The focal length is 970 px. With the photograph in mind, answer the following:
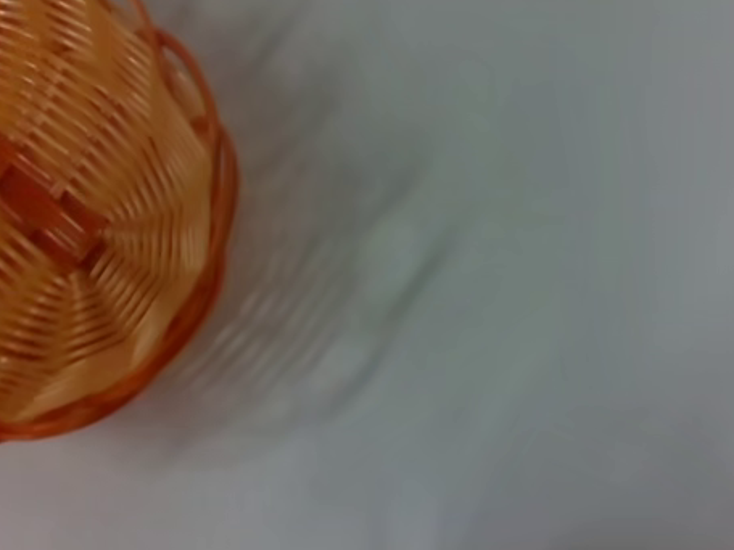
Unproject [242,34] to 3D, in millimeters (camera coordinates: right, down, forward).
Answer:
(-36, -70, 283)

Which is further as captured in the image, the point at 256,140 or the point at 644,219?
the point at 256,140

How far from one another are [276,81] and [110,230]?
6.3 cm

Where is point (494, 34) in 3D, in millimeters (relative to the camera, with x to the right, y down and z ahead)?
(34, -65, 262)

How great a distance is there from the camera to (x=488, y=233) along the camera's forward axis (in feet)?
0.81

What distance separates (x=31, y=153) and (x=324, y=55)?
87mm

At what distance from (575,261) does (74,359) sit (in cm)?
12.9

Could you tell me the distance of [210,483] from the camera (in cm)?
24.6

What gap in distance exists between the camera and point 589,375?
0.23 metres

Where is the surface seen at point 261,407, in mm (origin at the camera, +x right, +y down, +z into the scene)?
(-27, 34, 248)

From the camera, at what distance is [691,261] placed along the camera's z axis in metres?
0.23

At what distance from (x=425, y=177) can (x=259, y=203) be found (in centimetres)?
4.6

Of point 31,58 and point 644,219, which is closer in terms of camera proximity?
point 644,219

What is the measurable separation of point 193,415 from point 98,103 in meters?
0.09

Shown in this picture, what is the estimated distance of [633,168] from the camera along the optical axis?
241 millimetres

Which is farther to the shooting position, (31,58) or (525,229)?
(31,58)

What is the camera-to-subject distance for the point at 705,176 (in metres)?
0.24

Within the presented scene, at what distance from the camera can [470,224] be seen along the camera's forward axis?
9.77 inches

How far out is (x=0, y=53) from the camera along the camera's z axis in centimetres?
28.2

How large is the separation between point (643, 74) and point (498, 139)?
0.128ft

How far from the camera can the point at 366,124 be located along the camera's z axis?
264mm
